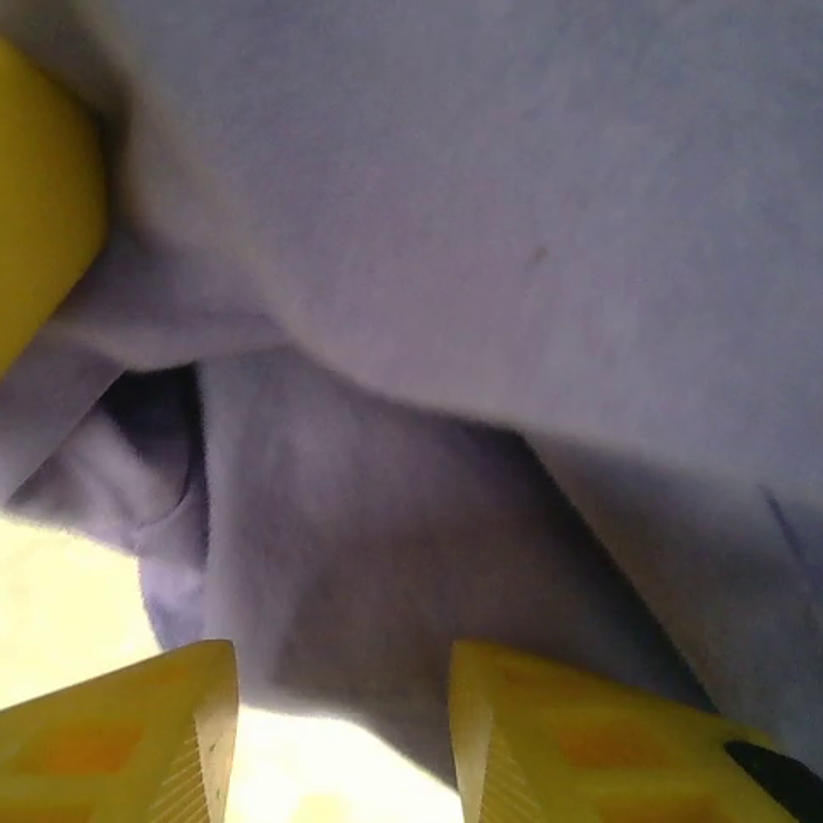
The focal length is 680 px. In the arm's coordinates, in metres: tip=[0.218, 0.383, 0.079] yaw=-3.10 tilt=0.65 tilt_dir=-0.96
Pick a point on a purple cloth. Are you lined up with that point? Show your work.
Purple cloth: pixel (436, 427)
Where the gripper would land, going straight down: (349, 670)
Error right in the picture ≈ 0.014 m
Error up in the picture ≈ 0.033 m
Picture right, in the arm's axes = (cos(yaw), sin(yaw)) = (cos(-3.10), sin(-3.10)) = (-0.999, -0.042)
Picture up, in the arm's axes = (-sin(yaw), cos(yaw)) = (0.042, -0.999)
Move = error right · picture right + error up · picture up = 0.014 · (-0.999, -0.042) + 0.033 · (0.042, -0.999) = (-0.013, -0.034) m
Goal = tip + move = (0.218, 0.383) + (-0.013, -0.034) = (0.205, 0.349) m
Distance to move = √((-0.013)² + (-0.034)²) = 0.036 m
Lined up (within 0.02 m)? 0.036 ≥ 0.02, so no
